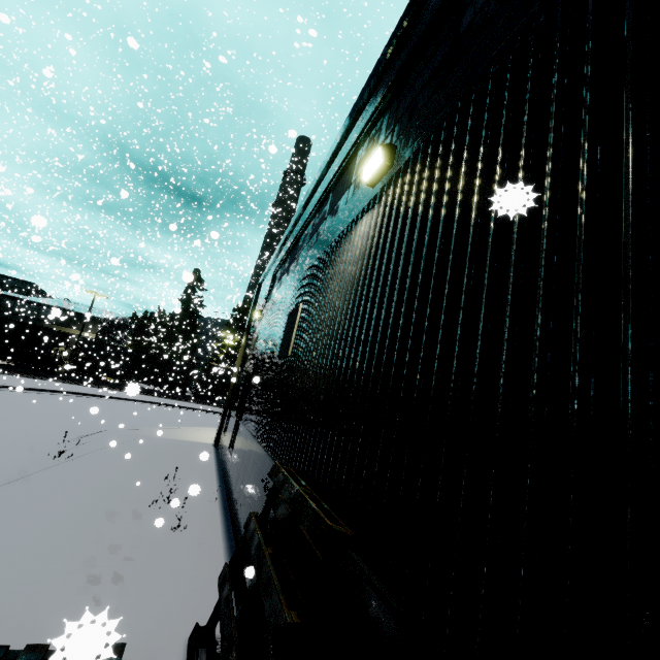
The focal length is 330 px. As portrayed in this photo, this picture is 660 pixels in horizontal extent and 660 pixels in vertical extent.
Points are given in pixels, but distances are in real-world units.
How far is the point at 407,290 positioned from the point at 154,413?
25.2m

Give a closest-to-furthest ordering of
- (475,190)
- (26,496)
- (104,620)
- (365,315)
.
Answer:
1. (104,620)
2. (475,190)
3. (365,315)
4. (26,496)

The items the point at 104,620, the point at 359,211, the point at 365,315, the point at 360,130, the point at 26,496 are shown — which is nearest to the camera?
the point at 104,620

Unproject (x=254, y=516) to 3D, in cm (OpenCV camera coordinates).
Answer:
(-86, 211, 375)

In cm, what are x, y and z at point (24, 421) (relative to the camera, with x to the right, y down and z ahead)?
(-1172, 350, 1265)

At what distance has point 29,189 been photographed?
6.85m

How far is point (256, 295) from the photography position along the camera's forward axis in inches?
624

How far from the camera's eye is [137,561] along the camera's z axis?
4727 millimetres

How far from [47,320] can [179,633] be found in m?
50.7

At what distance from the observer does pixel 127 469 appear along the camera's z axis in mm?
8711

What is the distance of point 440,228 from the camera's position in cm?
239

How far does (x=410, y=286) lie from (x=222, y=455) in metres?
11.4

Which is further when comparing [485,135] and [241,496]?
[241,496]

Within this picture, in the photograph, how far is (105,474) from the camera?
7.97 meters

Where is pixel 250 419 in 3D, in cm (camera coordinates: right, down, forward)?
(-198, 221, 816)

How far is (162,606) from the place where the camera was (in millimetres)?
3902

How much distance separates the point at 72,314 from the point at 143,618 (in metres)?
10.00

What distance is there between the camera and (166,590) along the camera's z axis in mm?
4223

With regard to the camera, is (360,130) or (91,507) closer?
(360,130)

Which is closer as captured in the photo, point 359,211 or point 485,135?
point 485,135

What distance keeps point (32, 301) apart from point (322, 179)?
49.2m

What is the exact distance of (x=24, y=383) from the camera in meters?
22.0

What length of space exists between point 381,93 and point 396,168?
2.36 m
